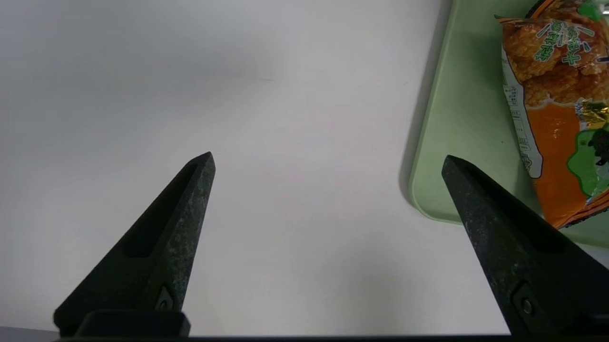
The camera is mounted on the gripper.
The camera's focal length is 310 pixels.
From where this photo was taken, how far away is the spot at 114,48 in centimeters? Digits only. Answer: 25.1
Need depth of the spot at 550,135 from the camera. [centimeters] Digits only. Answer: 26.1
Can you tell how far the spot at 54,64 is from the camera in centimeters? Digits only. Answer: 24.8
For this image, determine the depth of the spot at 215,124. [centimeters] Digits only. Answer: 26.8
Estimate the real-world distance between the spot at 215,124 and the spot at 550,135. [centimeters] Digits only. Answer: 29.0
